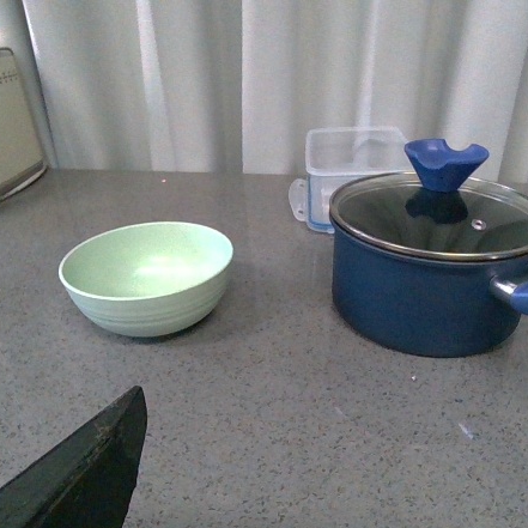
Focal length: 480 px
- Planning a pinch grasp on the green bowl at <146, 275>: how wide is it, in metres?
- About 0.124 metres
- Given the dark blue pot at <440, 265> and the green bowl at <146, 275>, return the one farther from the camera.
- The green bowl
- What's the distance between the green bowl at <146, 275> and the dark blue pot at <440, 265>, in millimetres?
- About 262 millimetres
